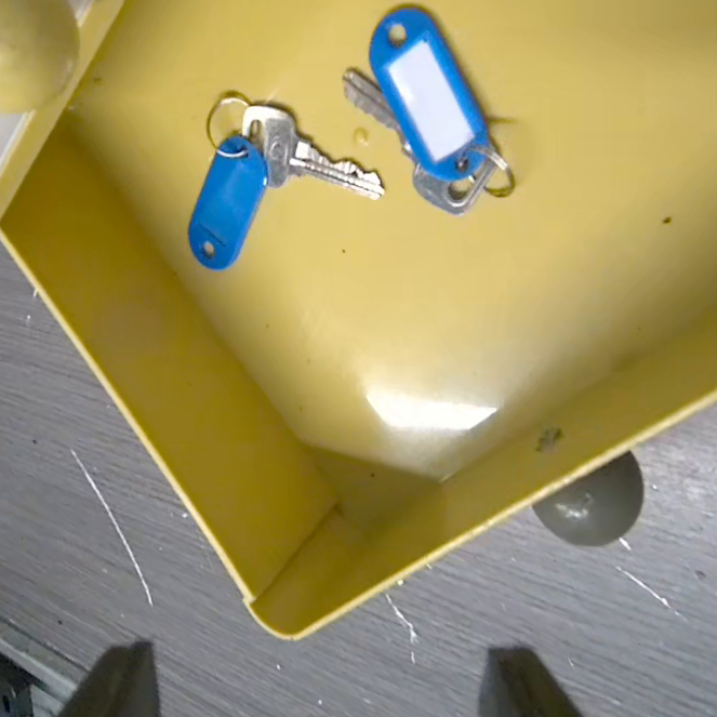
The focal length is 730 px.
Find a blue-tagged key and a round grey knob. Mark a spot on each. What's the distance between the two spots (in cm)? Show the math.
Blue-tagged key: pixel (235, 182), depth ≈ 25.2 cm
Round grey knob: pixel (596, 506), depth ≈ 17.7 cm
Gap across the image ≈ 12.8 cm
Depth gap = 25.2 − 17.7 = 7.5 cm
Distance = √(gap across the image² + depth gap²) = √(12.8² + 7.5²) = 14.8 cm
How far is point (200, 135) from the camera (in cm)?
25.9
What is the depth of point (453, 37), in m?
0.21
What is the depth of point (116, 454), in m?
0.34
